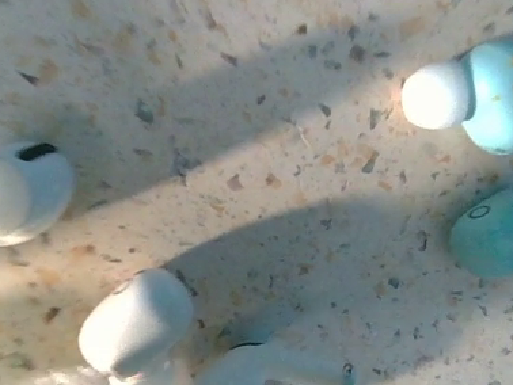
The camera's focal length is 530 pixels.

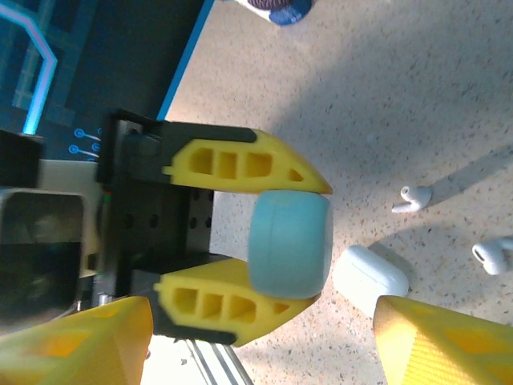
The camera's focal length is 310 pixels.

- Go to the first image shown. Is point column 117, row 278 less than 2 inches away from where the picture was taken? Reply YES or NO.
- NO.
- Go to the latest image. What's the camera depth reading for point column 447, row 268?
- 8.9 inches.
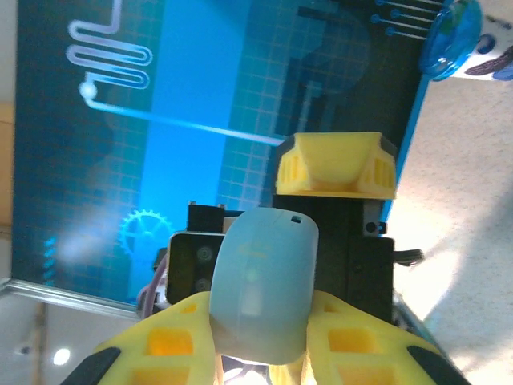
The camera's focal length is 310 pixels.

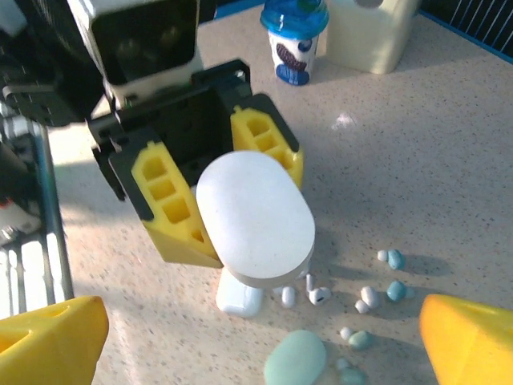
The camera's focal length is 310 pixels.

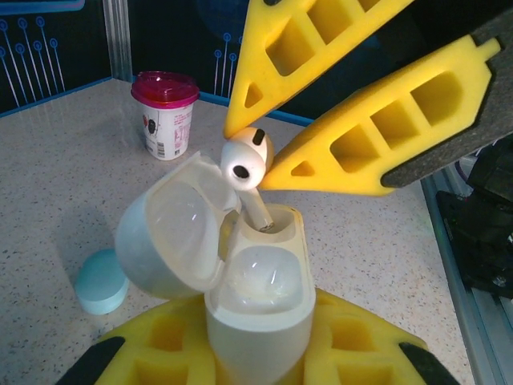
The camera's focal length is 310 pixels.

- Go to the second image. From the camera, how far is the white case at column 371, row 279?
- 9.6 inches.
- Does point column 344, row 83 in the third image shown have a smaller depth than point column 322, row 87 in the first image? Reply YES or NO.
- NO.
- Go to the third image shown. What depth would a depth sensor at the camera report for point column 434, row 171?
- 21.9 inches.
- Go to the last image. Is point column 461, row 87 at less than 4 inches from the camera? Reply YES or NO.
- YES.
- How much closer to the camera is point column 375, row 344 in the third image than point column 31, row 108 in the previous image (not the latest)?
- 6.7 inches.
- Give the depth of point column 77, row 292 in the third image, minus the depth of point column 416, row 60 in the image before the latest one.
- 14.0 inches.
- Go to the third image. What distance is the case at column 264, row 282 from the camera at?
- 3.0 inches.
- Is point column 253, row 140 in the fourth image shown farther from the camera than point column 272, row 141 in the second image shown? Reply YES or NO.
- YES.
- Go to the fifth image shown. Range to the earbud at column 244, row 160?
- 3.2 inches.
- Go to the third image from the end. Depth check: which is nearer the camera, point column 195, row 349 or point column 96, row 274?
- Point column 195, row 349.
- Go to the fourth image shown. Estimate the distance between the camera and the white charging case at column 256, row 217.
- 4.7 inches.
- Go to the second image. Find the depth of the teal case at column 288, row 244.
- 4.2 inches.
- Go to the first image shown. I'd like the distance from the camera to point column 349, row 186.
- 4.2 inches.
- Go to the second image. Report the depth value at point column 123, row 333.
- 3.0 inches.
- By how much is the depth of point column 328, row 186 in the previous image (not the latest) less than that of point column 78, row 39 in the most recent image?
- 10.7 inches.
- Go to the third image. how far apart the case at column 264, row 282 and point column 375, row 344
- 1.1 inches.
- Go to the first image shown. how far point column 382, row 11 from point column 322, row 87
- 0.7 inches.
